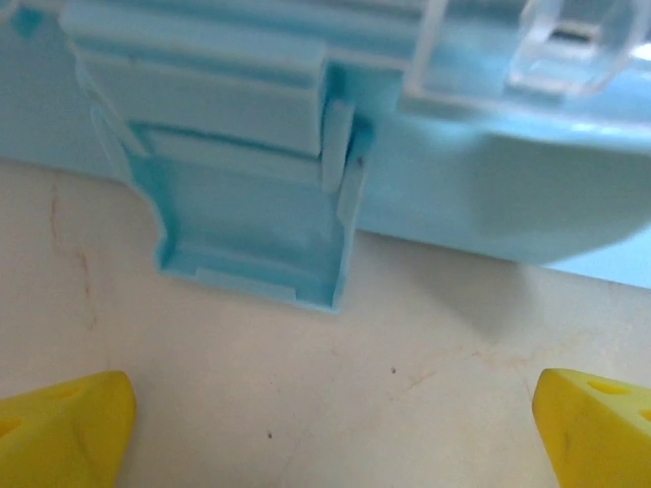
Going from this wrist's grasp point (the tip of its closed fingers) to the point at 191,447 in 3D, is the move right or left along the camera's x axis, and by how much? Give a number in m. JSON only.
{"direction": "left", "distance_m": 0.033}

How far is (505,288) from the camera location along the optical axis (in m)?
0.11

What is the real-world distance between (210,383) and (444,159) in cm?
7.6

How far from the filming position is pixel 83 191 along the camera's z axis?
11.8cm

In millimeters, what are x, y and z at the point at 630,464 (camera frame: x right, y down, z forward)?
(50, 36, 66)

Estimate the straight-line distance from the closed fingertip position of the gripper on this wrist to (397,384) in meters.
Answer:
0.02

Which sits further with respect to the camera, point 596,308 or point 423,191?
point 596,308

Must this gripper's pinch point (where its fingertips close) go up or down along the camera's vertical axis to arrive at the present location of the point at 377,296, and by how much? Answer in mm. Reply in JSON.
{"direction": "up", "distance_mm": 21}

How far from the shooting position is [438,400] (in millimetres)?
99

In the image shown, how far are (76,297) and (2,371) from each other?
0.02 metres

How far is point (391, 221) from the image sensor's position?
9.9 cm

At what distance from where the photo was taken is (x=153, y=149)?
0.07 metres

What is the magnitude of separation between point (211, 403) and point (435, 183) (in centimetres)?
7.4

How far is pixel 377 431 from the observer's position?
0.315 ft

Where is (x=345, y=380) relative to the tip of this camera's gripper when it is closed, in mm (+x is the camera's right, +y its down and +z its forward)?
(3, 0, 7)

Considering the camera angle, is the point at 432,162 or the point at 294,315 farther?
the point at 294,315

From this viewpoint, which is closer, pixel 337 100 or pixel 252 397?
pixel 337 100

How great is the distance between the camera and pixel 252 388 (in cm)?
9.9

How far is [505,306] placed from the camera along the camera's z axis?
0.352ft

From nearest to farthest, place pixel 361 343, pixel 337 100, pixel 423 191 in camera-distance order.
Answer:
pixel 337 100, pixel 423 191, pixel 361 343

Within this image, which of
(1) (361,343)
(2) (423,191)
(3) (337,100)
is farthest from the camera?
(1) (361,343)

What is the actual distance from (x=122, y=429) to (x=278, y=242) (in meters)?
0.06

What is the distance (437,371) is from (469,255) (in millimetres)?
33

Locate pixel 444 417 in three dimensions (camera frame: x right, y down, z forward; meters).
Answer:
(0.029, 0.043, 0.097)

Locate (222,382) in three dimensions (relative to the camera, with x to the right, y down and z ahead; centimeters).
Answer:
(-2.6, 3.5, 10.0)

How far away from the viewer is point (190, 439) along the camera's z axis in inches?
3.73

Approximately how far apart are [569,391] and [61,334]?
121 mm
